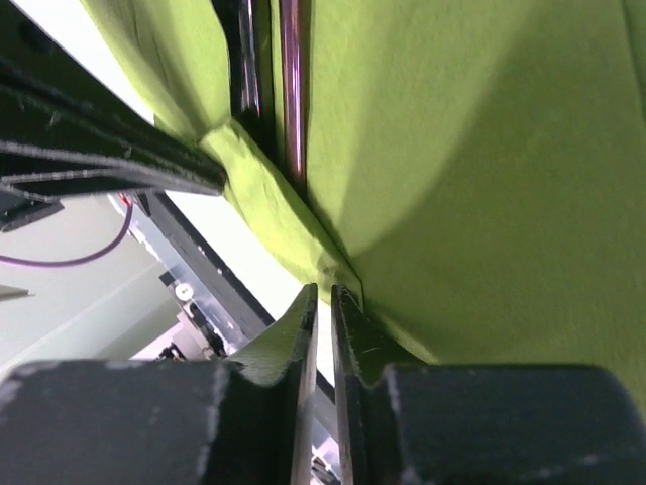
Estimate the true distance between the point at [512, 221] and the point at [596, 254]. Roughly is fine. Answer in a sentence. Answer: The 3D distance between the point at [512, 221] and the point at [596, 254] comes to 14 mm.
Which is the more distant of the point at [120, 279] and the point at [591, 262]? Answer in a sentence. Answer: Of the point at [120, 279] and the point at [591, 262], the more distant from the viewpoint is the point at [120, 279].
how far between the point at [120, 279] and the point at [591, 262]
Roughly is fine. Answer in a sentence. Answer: The Euclidean distance from the point at [120, 279] to the point at [591, 262] measures 1934 mm.
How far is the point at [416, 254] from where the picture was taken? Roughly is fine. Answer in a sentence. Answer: The point at [416, 254] has a depth from the camera of 100 mm.
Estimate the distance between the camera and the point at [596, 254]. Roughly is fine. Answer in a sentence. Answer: From the viewpoint of this photo, the point at [596, 254] is 60 mm away.
